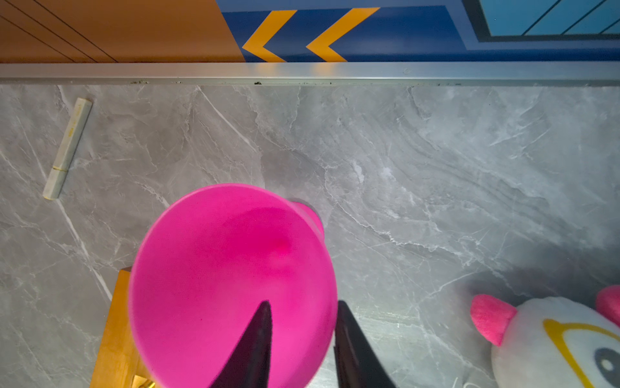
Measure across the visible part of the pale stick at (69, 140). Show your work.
Real size ~ 13.2 cm
Endpoints: (48, 199), (85, 99)
Size in pixels = sqrt((85 - 48)**2 + (199 - 99)**2) = 107 px
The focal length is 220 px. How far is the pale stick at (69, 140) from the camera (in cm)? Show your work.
Depth = focal length * real size / size in pixels = 220 * 13.2 / 107 = 27.1 cm
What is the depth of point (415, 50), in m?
0.263
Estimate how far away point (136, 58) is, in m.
0.317
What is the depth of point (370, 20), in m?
0.228
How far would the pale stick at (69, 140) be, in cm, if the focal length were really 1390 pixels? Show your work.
Depth = focal length * real size / size in pixels = 1390 * 13.2 / 107 = 171.5 cm
